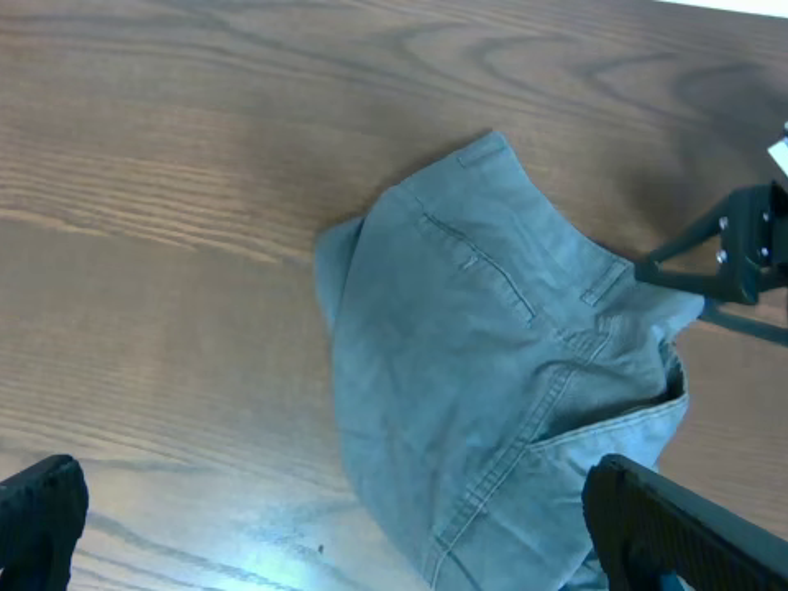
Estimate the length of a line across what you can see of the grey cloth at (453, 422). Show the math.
Physical span ~ 30.0 cm
Edge pixels: (375, 517), (598, 248)
Span in the image = sqrt((598 - 375)**2 + (517 - 248)**2) = 349 px
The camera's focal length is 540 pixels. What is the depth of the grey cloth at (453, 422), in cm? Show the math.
Depth = focal length * physical span / span in the image = 540 * 30.0 / 349 = 46.4 cm
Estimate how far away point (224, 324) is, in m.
0.466
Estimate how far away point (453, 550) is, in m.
0.406
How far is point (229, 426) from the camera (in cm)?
44.4
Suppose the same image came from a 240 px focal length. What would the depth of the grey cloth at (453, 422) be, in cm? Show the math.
Depth = focal length * physical span / span in the image = 240 * 30.0 / 349 = 20.6 cm
